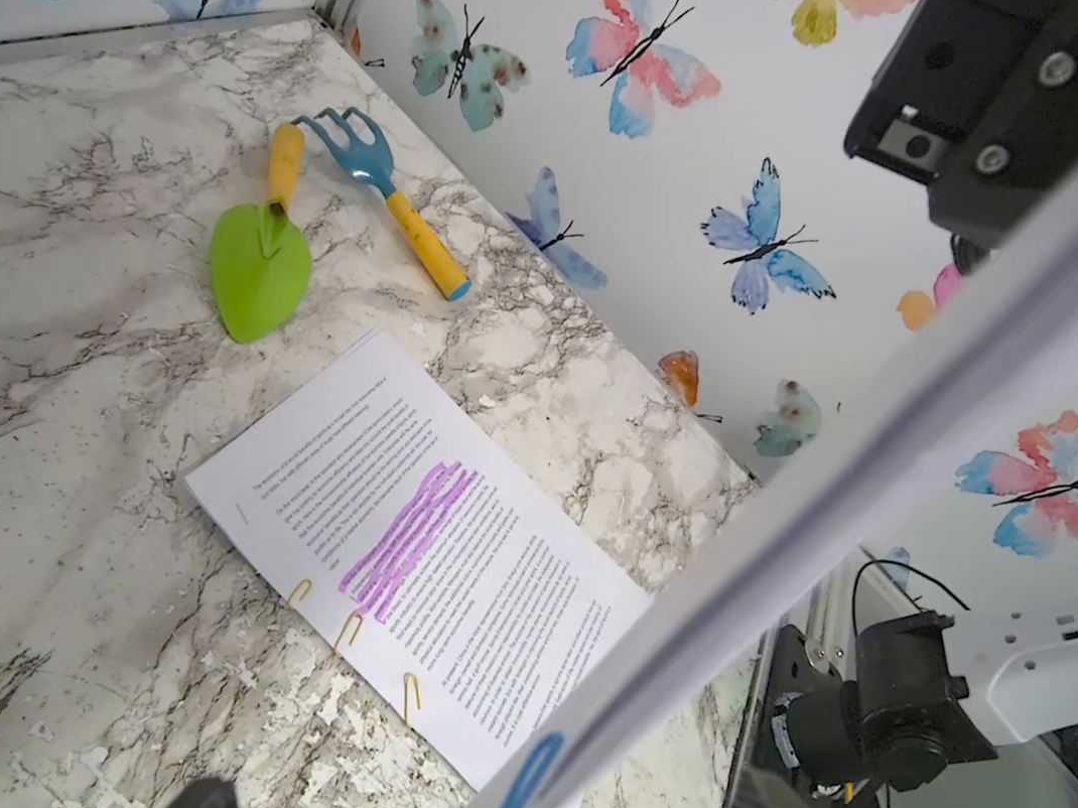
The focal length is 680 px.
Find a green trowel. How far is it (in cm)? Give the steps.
Pixel: (263, 264)
Edge pixels: (212, 236), (299, 231)
Size in the image = √((299 − 212)² + (236 − 231)²) = 87 px
Real size ≈ 6.1 cm
Depth = focal length × real size ÷ size in the image = 680 × 6.1 ÷ 87 = 47.7 cm
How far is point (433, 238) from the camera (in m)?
0.593
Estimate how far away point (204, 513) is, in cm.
38.8
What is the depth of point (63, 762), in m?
0.298
